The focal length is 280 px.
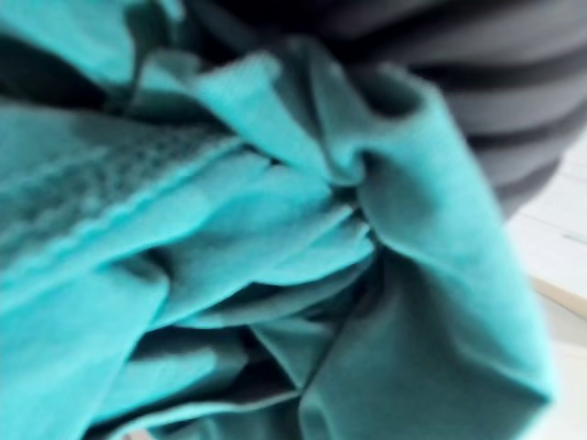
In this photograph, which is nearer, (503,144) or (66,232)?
(66,232)

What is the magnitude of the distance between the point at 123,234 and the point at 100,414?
0.166 feet

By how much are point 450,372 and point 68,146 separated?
0.292 feet

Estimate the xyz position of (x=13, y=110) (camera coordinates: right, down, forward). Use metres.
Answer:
(-0.052, -0.021, 0.049)

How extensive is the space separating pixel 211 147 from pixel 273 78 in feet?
0.057

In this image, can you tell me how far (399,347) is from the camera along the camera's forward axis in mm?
68

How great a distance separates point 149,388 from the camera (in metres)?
0.070

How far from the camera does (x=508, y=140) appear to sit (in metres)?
0.068

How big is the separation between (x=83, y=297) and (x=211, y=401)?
0.052m

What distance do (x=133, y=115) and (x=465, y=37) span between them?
66 mm

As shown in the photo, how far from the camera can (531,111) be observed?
6.3 cm

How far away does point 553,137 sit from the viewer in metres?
0.069

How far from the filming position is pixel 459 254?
5.1 cm

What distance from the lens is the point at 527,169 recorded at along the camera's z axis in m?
0.075

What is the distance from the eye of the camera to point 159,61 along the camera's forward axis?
1.96 inches

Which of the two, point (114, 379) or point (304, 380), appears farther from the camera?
point (304, 380)

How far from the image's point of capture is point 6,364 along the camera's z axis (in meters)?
0.043

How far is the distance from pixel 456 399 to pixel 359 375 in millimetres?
22

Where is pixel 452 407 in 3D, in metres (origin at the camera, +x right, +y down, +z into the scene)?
(0.033, 0.039, 0.061)

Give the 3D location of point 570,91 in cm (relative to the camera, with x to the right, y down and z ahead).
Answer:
(6.1, -3.1, 6.3)
